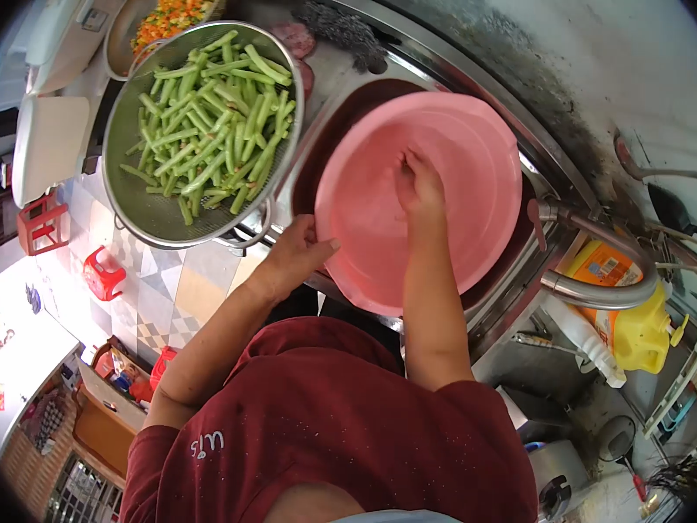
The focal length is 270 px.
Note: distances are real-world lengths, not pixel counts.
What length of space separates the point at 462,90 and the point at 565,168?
0.690 feet

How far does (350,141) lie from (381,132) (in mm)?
191

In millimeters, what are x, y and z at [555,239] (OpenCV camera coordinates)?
(432, -44, 440)

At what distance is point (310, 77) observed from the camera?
1.103 ft

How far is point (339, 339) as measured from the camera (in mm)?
381

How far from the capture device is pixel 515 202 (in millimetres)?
430

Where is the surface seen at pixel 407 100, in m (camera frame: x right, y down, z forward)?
(0.077, -0.214, 0.308)

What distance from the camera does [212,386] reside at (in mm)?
267

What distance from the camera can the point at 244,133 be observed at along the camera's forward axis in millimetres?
259

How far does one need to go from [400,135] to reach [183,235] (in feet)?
1.35

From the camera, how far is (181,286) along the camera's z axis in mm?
1286

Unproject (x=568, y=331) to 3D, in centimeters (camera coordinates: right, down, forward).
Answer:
(38.4, 12.4, 34.2)

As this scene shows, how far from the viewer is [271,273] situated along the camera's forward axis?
0.28 metres

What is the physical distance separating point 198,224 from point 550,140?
1.713 ft

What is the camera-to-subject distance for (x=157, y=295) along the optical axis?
132.2 centimetres

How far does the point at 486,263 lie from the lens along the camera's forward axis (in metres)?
0.49
